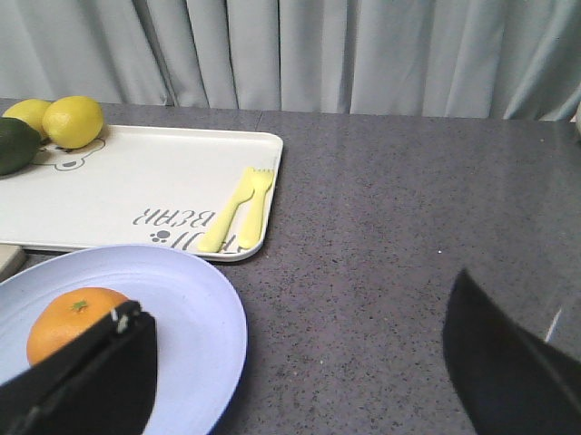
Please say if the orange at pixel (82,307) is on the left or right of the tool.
Left.
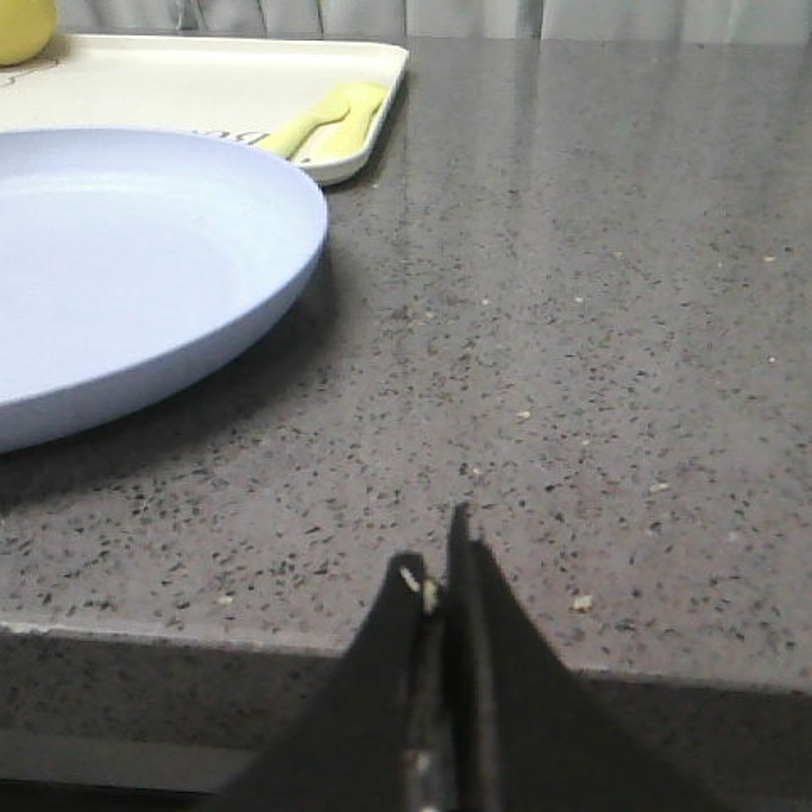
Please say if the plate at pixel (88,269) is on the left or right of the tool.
Left.
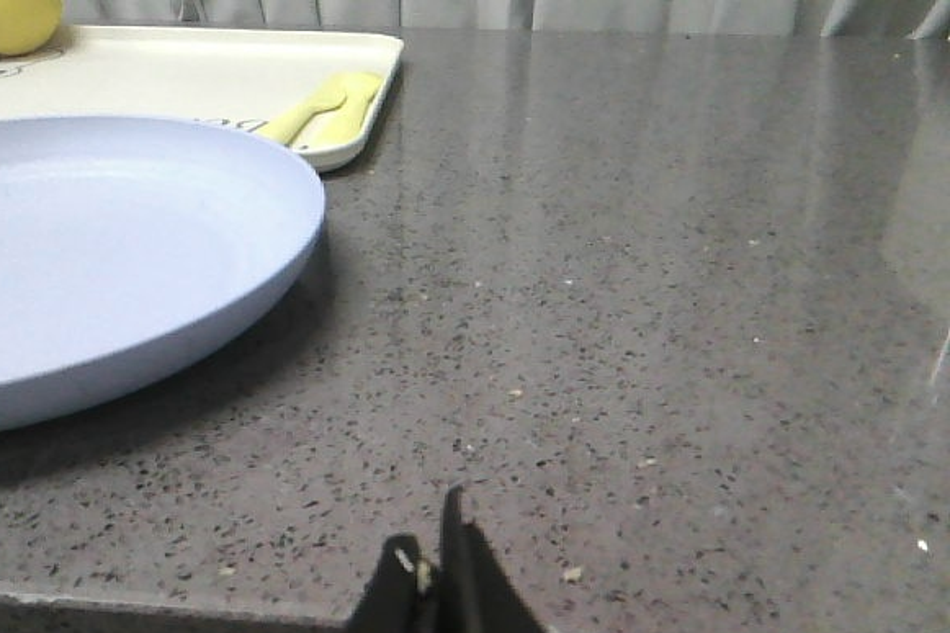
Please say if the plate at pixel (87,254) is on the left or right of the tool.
Left.
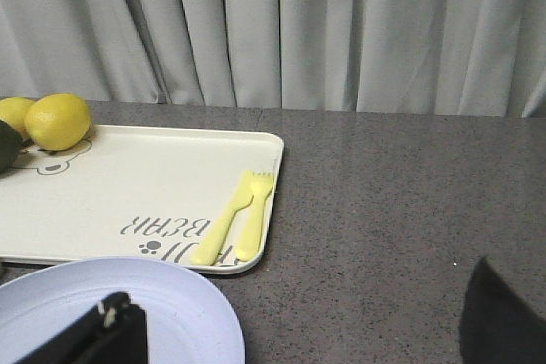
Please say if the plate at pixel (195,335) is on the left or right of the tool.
Left.
